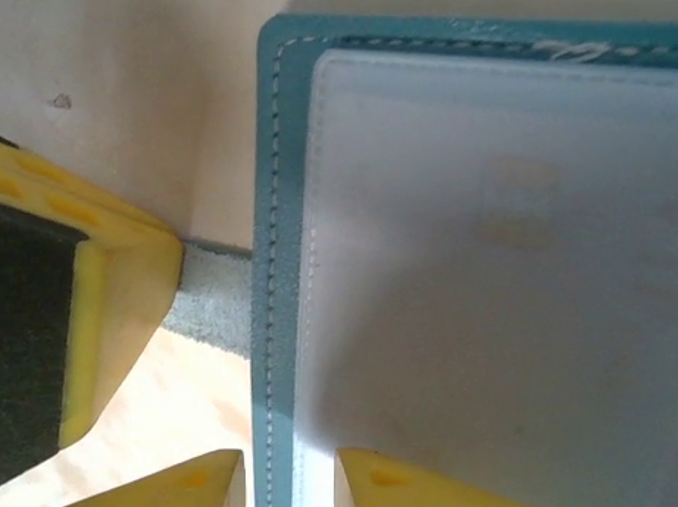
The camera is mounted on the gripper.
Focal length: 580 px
Q: From the camera's point of view, is point x=494, y=50 or the grey credit card @ x=212, y=284 farther away?
A: the grey credit card @ x=212, y=284
Q: How far back from the lens is the card holder @ x=274, y=193?
A: 9.3 centimetres
Q: Along the viewing direction, how far away is point x=53, y=463?
A: 16.7 centimetres
Q: Is point x=88, y=476 less than 7 centimetres away from where the picture was taken?
A: no
Q: distance from camera to point x=337, y=240?
A: 8.8 centimetres
Q: From the camera, how far is point x=631, y=304?
A: 7.0 centimetres
Q: What's the depth of point x=380, y=177 in this frame?
A: 8.2 centimetres
Q: How far apart, point to point, are the card holder @ x=274, y=193 and the grey credit card @ x=212, y=284?
A: 2.9 centimetres
